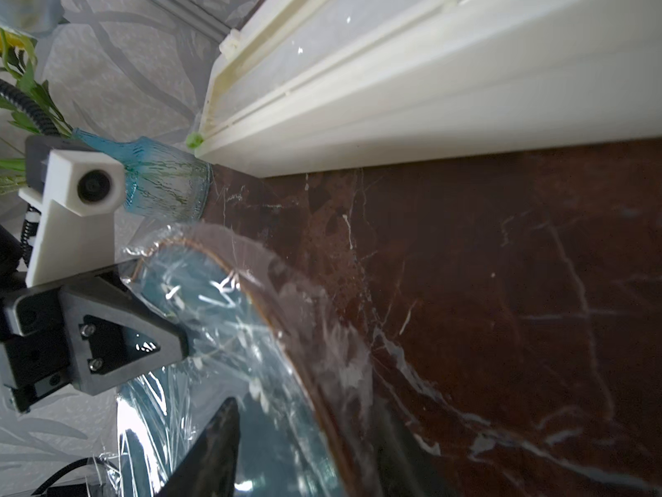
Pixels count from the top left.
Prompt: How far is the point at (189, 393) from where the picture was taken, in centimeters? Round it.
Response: 14

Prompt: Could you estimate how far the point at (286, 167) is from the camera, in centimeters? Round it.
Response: 24

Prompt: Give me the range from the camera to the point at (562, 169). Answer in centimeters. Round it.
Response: 12

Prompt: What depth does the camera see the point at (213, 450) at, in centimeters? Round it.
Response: 7

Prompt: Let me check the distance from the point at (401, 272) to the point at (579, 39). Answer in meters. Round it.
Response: 0.11

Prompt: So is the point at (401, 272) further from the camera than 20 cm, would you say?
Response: No

